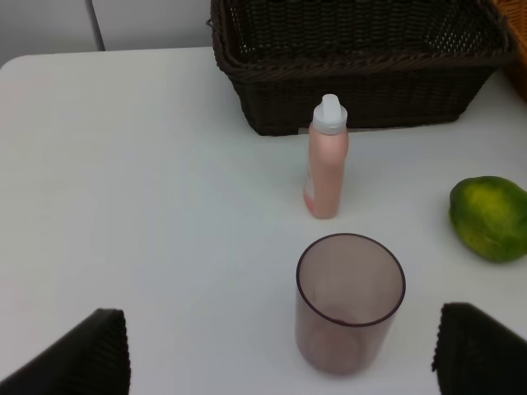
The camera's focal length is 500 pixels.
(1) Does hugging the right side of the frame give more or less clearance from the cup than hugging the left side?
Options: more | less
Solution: less
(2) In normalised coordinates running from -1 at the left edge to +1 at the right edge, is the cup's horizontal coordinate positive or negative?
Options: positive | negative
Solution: positive
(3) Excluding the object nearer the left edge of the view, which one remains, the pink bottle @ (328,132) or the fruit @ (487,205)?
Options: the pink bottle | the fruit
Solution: the fruit
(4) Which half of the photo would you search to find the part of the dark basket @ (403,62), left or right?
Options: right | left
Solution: right
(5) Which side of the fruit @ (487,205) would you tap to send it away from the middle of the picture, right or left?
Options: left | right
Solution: left
